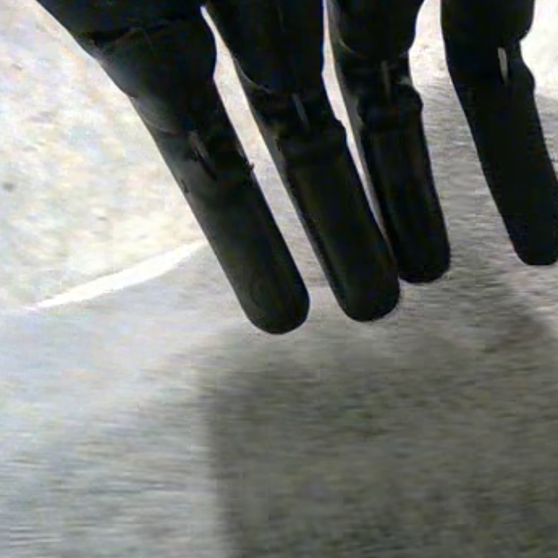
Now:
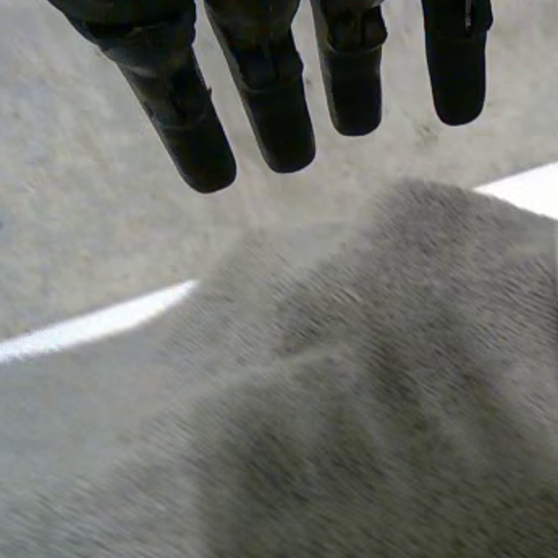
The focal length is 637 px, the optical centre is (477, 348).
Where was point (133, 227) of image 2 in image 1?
[147, 183]
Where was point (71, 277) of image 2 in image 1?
[88, 239]
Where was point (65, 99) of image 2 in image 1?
[66, 48]
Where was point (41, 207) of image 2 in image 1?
[51, 166]
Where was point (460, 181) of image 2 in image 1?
hidden
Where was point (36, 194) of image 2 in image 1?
[45, 152]
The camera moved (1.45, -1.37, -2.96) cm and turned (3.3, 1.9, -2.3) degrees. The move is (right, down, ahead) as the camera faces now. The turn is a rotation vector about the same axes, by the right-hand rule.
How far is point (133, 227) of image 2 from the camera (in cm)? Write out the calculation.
Match in image 1: (147, 183)
Lens distortion: small
Corrected for the turn = (147, 183) rotated by (-3.3, -1.9, 2.3) degrees = (131, 206)
Shift in y = 206 - 227 = -21 px
Pixels from centre = 206 - 348 = -142 px
Depth = (focal length * move down - pixels from centre * move ahead) / shift = (637 * (-1.37) - (-142) * (-2.96)) / (-21) = (-872.69 - 420.32) / (-21) = -1293.01 / (-21) = 61.6 cm
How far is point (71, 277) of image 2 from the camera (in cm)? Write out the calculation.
Match in image 1: (88, 239)
Lens distortion: small
Corrected for the turn = (88, 239) rotated by (-3.3, -1.9, 2.3) degrees = (66, 258)
Shift in y = 258 - 277 = -19 px
Pixels from centre = 258 - 348 = -90 px
Depth = (focal length * move down - pixels from centre * move ahead) / shift = (637 * (-1.37) - (-90) * (-2.96)) / (-19) = (-872.69 - 266.4) / (-19) = -1139.09 / (-19) = 60.0 cm
